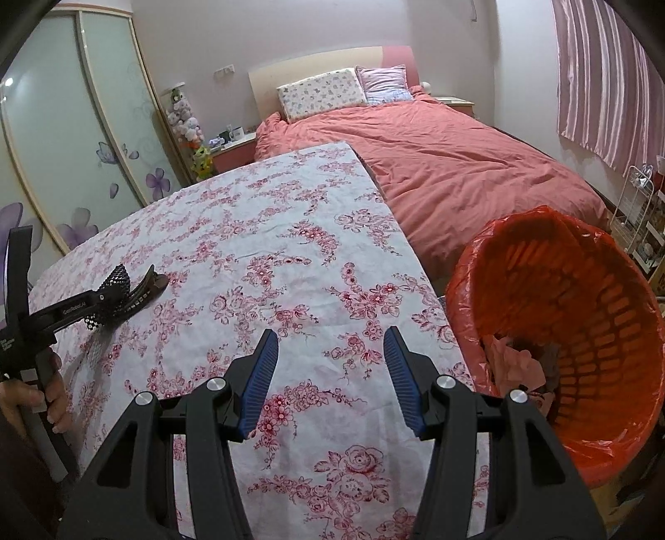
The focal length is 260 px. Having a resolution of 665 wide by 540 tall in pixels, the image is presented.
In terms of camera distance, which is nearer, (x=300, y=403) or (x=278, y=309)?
(x=300, y=403)

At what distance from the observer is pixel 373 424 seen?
0.380 ft

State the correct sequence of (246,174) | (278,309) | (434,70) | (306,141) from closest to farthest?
(278,309), (246,174), (306,141), (434,70)

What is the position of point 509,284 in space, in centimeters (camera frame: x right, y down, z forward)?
(21.7, 1.8, 26.1)

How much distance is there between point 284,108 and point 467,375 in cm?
208.2

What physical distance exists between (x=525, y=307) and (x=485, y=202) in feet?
1.52

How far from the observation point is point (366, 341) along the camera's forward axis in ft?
0.50

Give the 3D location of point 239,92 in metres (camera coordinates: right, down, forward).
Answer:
(-0.792, -1.508, 1.690)

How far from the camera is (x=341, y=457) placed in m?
0.10

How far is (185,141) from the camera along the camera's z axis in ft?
5.65

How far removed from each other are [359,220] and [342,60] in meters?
2.18

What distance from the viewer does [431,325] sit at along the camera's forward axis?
0.494 feet

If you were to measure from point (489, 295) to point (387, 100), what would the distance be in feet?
6.59

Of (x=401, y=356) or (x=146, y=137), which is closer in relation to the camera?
(x=401, y=356)

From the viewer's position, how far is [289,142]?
1.30 meters

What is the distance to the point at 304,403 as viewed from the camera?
0.431ft

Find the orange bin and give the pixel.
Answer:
(582, 332)

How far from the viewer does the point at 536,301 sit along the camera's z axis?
0.27 meters
